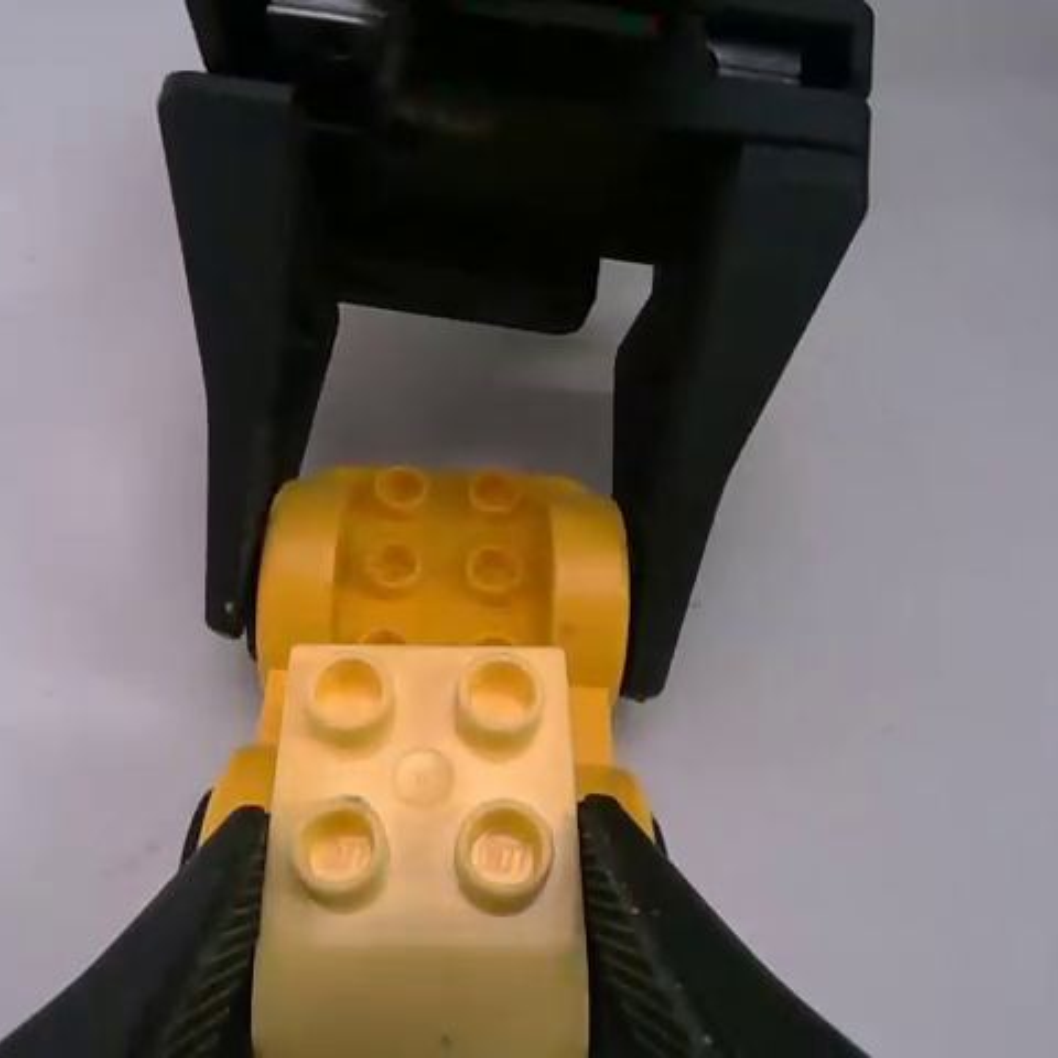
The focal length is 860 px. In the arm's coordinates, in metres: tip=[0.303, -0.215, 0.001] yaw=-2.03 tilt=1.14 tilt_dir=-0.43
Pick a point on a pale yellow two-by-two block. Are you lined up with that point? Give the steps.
Pale yellow two-by-two block: pixel (422, 995)
Spot straight below the gripper: (428, 849)
Error right in the image ≈ 0.000 m
Error up in the image ≈ -0.016 m
Image right, in the arm's axes = (cos(yaw), sin(yaw)) = (cos(-2.03), sin(-2.03)) = (-0.443, -0.896)
Image up, in the arm's axes = (-sin(yaw), cos(yaw)) = (0.896, -0.443)
Move = error right × image right + error up × image up = 0.000 × (-0.443, -0.896) + (-0.016) × (0.896, -0.443) = (-0.014, 0.007) m
Goal = tip + move = (0.303, -0.215) + (-0.014, 0.007) = (0.289, -0.208) m
Length of the move = √((-0.014)² + 0.007²) = 0.016 m
Lined up (within 0.02 m)? 0.016 < 0.02, so yes
